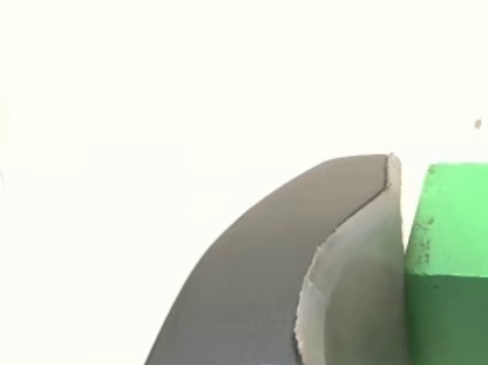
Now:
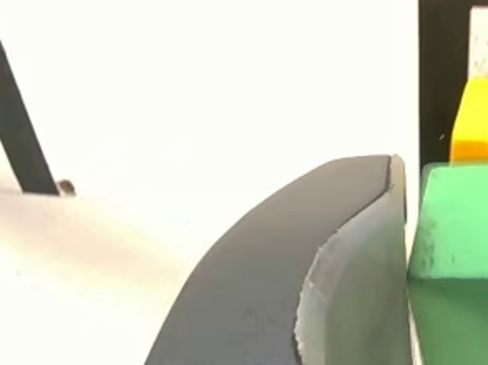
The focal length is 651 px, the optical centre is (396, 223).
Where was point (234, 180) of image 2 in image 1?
out of view
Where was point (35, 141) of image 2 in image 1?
out of view
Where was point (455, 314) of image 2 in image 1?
moved
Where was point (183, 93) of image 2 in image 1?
out of view
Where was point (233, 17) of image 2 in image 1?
out of view
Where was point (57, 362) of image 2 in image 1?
out of view
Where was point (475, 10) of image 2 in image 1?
out of view
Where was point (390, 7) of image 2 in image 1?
out of view
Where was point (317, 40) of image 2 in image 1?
out of view
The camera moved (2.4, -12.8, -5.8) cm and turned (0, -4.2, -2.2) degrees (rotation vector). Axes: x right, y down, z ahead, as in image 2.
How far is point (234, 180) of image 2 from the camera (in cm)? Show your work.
Same point in image 1: out of view, so can't triangulate
Estimated depth ≈ 27.7 cm
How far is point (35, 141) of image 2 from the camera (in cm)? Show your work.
Same point in image 1: out of view, so can't triangulate
Estimated depth ≈ 28.5 cm
